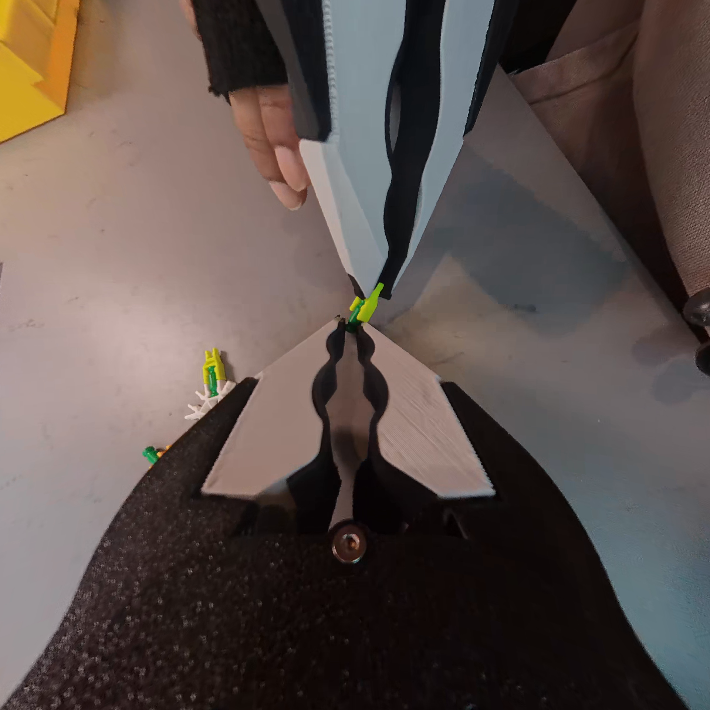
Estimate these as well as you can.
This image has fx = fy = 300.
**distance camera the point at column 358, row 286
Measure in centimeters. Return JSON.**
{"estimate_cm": 12.6}

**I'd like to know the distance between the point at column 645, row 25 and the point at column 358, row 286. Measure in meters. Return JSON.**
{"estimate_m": 0.158}

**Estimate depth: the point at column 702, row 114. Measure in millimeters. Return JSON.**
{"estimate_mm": 98}

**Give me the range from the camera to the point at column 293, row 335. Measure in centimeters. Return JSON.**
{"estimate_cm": 16.5}

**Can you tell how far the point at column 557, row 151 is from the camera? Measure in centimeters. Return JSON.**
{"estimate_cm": 15.1}

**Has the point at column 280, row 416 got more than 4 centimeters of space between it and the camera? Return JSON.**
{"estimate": true}

